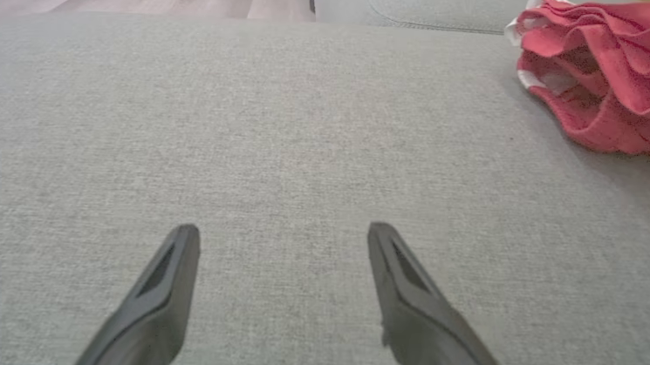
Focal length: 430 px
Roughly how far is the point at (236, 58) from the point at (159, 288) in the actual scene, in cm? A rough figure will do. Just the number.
26
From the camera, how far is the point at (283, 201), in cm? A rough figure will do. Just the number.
20
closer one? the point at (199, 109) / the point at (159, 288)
point at (159, 288)
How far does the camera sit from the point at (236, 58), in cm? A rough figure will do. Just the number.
31
